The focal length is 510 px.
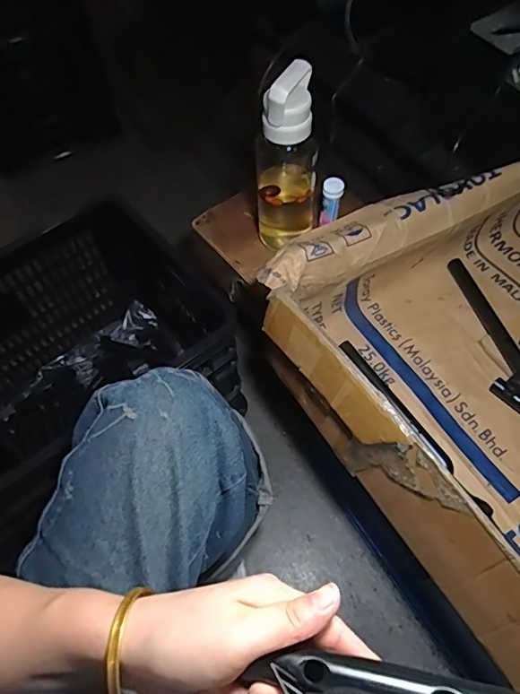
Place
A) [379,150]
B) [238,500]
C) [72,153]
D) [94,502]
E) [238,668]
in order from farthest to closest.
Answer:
[72,153]
[379,150]
[238,500]
[94,502]
[238,668]

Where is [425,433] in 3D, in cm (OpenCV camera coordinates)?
(22.3, 11.7, 68.4)

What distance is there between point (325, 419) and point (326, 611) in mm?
404

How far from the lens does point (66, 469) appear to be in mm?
484

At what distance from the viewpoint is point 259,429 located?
94.3 centimetres

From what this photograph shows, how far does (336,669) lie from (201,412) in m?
0.272

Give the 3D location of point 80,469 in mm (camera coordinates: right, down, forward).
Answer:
(-168, 115, 474)

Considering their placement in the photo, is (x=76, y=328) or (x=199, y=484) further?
(x=76, y=328)

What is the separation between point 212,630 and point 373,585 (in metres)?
0.629

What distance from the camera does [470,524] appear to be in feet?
1.715

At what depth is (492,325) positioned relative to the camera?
0.757 m

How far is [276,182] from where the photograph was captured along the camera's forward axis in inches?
31.19

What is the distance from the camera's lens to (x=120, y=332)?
1.022m

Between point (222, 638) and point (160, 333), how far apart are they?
2.715 ft

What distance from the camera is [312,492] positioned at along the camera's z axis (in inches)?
34.70

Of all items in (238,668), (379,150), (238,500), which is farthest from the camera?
(379,150)

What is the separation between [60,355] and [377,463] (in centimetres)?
64.8

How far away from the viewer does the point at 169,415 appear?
478 millimetres

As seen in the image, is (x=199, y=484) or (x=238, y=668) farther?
(x=199, y=484)

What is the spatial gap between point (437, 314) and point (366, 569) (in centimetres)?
42.2

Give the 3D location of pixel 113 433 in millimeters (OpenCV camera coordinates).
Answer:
(-137, 81, 475)

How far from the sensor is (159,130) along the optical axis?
151.4cm
